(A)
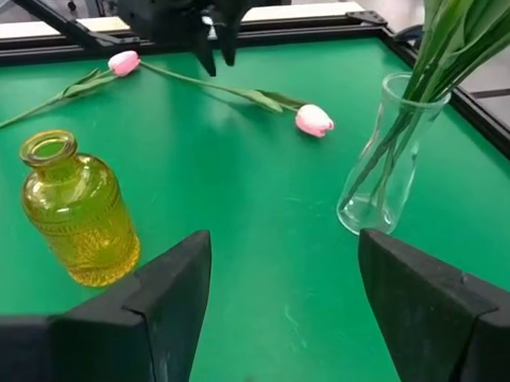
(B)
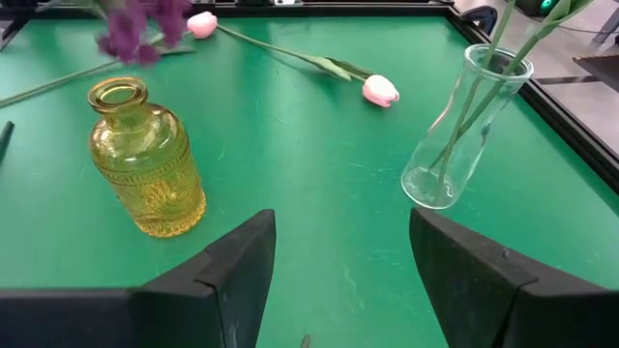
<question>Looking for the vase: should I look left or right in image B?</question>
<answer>left</answer>
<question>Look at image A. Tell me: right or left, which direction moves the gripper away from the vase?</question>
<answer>left</answer>
